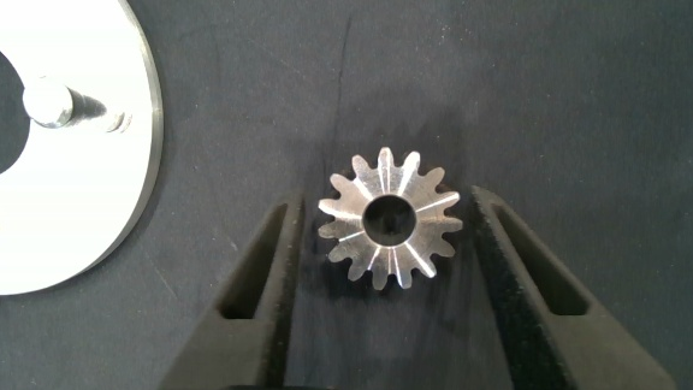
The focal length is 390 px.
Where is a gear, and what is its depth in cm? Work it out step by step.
Location: (390, 224)
Opposite edges: (335, 219), (458, 219)
Apparent span = 458 - 335 = 123 px
Real span ≈ 3.7 cm
Depth = focal length · real span / apparent span = 390 · 3.7 / 123 = 11.7 cm
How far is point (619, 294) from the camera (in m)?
0.135
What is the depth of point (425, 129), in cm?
13.2
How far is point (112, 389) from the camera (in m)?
0.158
